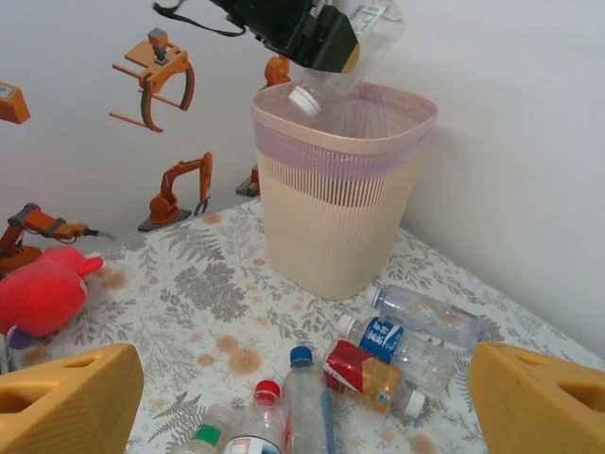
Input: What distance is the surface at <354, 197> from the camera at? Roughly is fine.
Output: It's roughly 50cm from the lens.
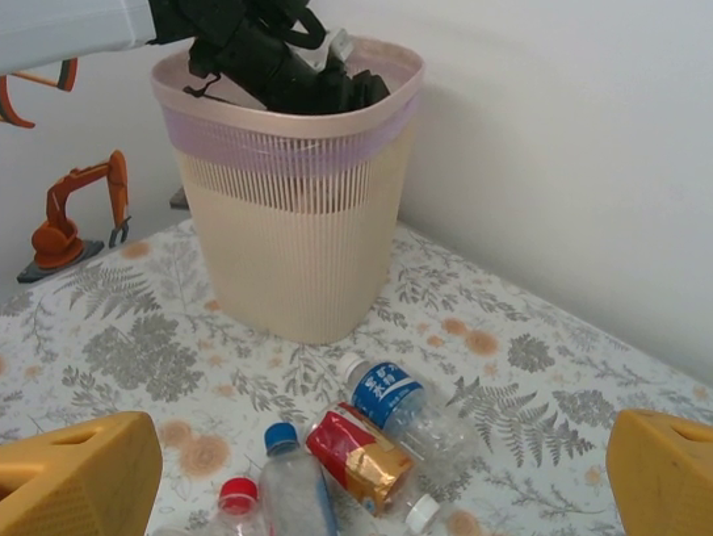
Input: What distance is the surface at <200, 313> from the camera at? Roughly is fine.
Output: It's roughly 67cm from the lens.
